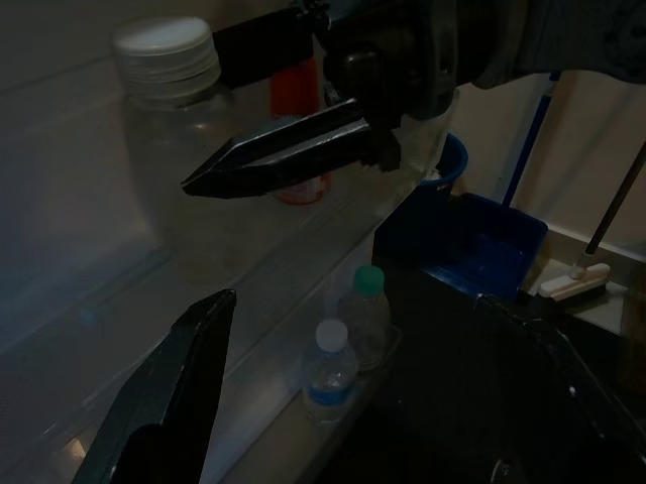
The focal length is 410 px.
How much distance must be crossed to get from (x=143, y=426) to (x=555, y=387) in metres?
0.071

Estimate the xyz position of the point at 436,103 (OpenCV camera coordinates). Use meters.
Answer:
(0.043, -0.054, 0.162)

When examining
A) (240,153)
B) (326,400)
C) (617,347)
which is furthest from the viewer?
(617,347)

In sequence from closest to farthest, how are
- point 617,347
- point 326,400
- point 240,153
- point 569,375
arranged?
point 569,375
point 240,153
point 326,400
point 617,347

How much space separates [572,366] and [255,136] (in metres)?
0.114

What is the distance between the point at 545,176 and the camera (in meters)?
0.922

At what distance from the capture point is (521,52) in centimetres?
16.4

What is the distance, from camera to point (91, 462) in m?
0.062

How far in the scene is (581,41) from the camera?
152 millimetres

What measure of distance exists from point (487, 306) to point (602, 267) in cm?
96.0

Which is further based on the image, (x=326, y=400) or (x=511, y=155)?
(x=511, y=155)

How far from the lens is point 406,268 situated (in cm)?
82.7

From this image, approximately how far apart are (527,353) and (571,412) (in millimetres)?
15

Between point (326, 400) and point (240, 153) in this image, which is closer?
point (240, 153)

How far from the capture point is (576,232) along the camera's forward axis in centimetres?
94.7

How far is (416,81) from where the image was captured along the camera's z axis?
0.157 m

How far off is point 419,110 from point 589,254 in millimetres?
850

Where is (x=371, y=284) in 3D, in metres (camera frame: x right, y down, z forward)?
(0.048, 0.049, 0.444)

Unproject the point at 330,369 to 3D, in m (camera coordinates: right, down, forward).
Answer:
(0.003, 0.130, 0.411)

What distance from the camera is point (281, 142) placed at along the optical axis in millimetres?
144

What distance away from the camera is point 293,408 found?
0.510m

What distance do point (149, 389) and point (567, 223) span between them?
1060 mm

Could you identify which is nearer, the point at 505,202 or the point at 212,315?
the point at 212,315
